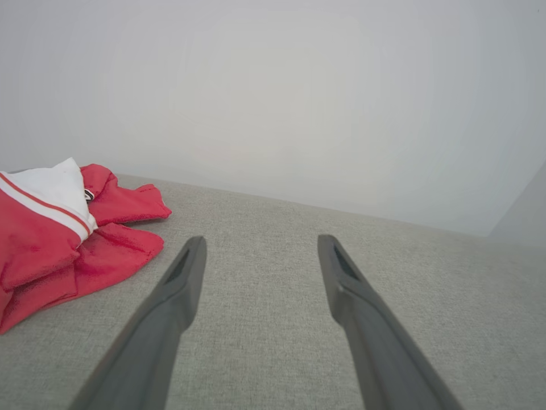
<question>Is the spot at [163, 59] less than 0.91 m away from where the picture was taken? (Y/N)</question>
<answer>Y</answer>
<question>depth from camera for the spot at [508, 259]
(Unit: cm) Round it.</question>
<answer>40 cm</answer>
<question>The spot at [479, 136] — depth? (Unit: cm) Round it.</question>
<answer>54 cm</answer>
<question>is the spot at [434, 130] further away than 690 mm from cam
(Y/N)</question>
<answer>N</answer>
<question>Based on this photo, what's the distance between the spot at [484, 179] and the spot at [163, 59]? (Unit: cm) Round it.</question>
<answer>68 cm</answer>
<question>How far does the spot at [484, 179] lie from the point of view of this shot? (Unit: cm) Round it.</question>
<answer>60 cm</answer>
